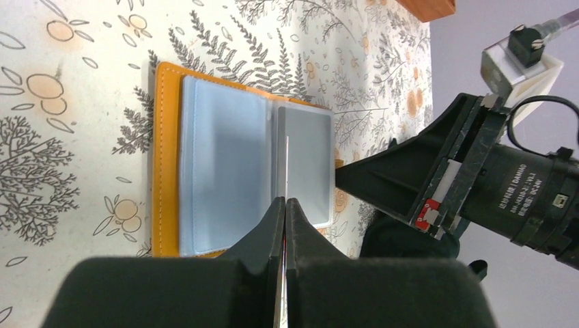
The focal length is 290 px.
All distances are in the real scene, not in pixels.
Quick check: how far is the spot at pixel (433, 70) from the spot at pixel (531, 132)?

About 19.4 centimeters.

What is the depth value of the spot at pixel (531, 132)?

About 47.8 centimeters.

Which has the larger depth value, the spot at pixel (298, 123) or the spot at pixel (177, 191)?

The spot at pixel (298, 123).

what is the distance from camera to the spot at pixel (354, 144) minus the distance to the spot at pixel (128, 63)

About 16.7 centimeters.

